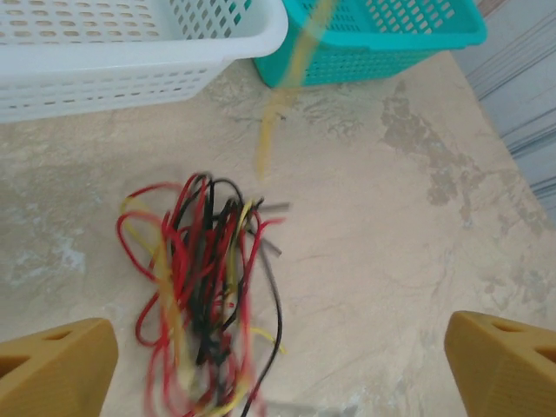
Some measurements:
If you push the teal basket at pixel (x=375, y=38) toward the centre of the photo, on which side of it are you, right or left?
right
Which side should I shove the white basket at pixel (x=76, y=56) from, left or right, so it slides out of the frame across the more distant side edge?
left
